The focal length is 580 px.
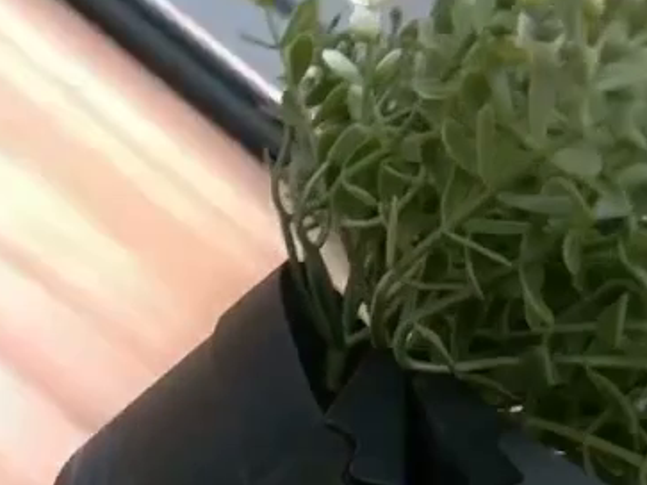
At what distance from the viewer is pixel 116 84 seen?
0.932 feet

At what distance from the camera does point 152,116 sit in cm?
28.2

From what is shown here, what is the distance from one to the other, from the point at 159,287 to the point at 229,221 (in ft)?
0.15

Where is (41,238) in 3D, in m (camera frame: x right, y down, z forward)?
(-0.112, -0.002, 0.235)

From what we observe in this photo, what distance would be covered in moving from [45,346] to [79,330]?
0.50 inches

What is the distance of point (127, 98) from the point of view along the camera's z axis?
282mm

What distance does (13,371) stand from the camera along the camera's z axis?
0.681ft

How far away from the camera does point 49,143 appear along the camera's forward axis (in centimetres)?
25.6

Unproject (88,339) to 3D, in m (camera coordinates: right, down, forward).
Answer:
(-0.089, 0.037, 0.221)

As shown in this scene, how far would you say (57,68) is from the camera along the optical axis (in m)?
0.28

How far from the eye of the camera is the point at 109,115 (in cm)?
27.4

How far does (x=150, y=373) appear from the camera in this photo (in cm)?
22.2

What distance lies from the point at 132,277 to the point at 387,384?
0.580 feet

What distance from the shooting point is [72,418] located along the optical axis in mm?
206

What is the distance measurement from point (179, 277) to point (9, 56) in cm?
13.1

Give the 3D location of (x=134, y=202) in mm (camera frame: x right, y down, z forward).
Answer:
(-82, -17, 256)
